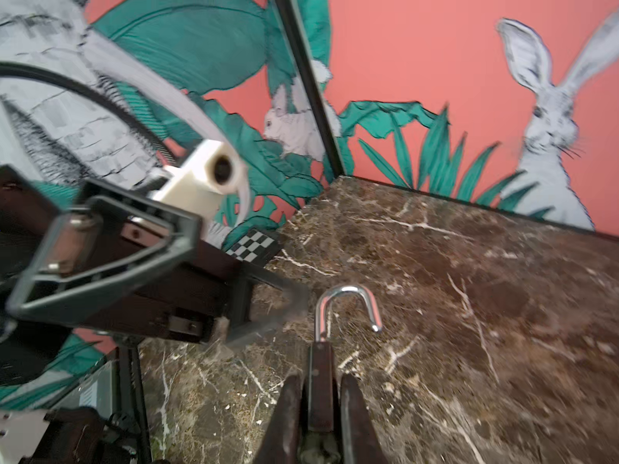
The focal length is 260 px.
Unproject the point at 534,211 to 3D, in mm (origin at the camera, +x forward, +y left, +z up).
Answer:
(477, -424, 35)

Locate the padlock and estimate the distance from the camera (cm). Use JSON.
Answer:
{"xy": [320, 361], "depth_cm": 8.8}

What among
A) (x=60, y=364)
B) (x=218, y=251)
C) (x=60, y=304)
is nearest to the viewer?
(x=60, y=304)

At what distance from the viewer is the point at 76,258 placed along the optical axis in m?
0.126

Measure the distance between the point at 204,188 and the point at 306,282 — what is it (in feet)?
1.258

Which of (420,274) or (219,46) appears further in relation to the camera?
(219,46)

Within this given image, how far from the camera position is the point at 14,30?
43.4 cm

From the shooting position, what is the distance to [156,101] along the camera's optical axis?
0.560 metres

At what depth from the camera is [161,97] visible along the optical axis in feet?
1.849

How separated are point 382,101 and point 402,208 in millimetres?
236

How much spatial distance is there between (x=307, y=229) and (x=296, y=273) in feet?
0.464

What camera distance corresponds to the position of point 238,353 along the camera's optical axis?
492 mm

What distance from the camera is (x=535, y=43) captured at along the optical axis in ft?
1.183

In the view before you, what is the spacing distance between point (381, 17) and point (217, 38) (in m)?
0.354

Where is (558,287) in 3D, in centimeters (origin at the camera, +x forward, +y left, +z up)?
(35.7, -35.6, -7.5)

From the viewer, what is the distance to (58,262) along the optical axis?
12.0cm

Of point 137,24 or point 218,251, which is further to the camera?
point 137,24

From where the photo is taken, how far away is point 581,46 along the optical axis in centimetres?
32.9
